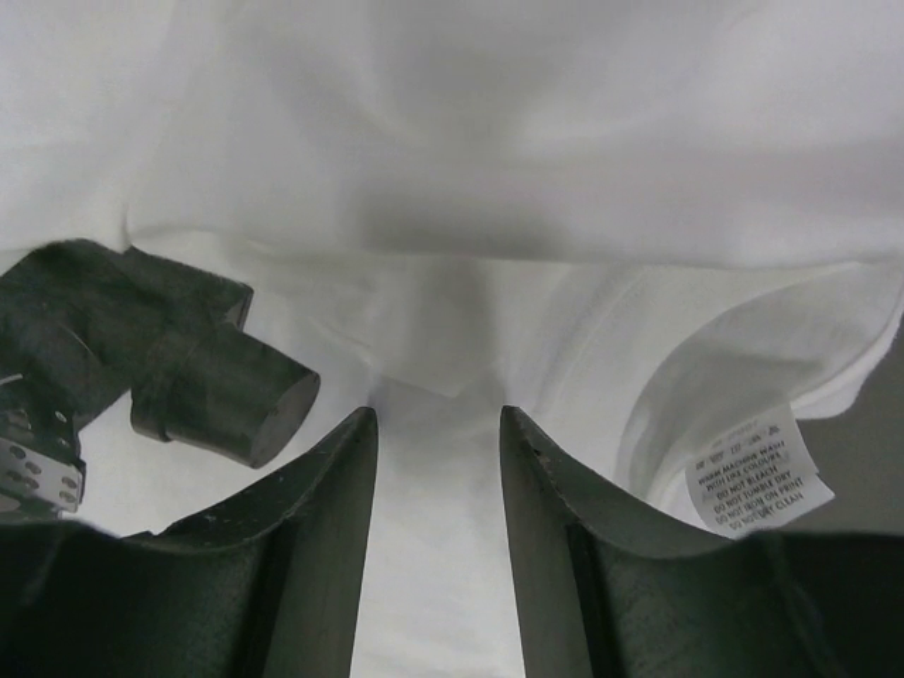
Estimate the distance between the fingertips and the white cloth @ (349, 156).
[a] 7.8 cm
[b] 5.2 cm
a
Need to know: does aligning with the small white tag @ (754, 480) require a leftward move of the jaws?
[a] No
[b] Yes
a
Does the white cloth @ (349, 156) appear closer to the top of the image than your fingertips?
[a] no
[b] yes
b
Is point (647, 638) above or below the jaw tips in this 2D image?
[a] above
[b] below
b
